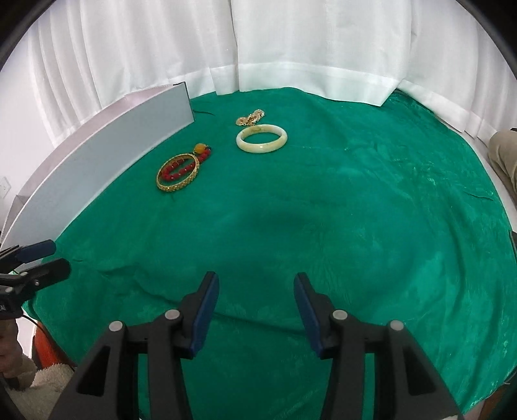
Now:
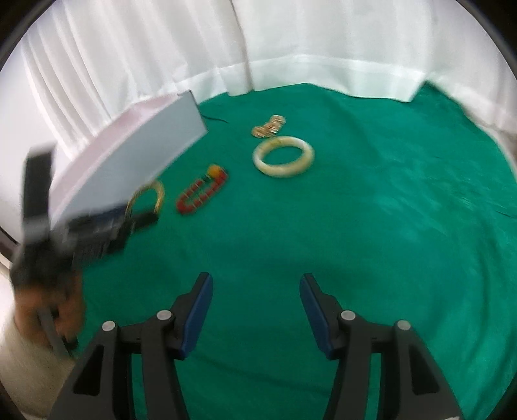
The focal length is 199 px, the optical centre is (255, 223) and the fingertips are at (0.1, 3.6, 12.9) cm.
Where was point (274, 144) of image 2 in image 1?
[255, 130]
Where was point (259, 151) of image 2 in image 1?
[241, 134]
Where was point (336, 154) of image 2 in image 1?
[309, 138]
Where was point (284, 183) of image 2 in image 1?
[261, 157]
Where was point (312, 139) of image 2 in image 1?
[288, 127]
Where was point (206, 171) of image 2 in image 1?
[193, 148]
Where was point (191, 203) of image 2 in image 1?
[176, 171]
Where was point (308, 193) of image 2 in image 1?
[282, 164]
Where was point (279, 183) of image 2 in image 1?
[256, 157]
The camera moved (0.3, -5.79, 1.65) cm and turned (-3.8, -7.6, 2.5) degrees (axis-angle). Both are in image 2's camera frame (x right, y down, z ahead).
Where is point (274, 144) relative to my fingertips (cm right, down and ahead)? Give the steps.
Match in image 1: (255, 130)
Lens distortion: too large to triangulate
Depth ~ 27.0 cm
Right of the camera ~ 2.8 cm
Down from the camera ~ -11.4 cm
From the fingertips = (right, down, depth) - fingertips = (2.8, -11.4, 27.0) - (0.1, 3.6, 12.9) = (2.7, -15.0, 14.1) cm
Would the fingertips close on that exact spot? no
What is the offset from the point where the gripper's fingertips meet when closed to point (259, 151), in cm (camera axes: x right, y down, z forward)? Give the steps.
Match in image 1: (241, 134)
Lens distortion: too large to triangulate
Depth ~ 26.4 cm
Right of the camera ~ 0.5 cm
Down from the camera ~ -10.0 cm
From the fingertips = (right, down, depth) - fingertips = (0.5, -10.0, 26.4) - (0.1, 3.6, 12.9) = (0.4, -13.6, 13.5) cm
Would the fingertips close on that exact spot? no
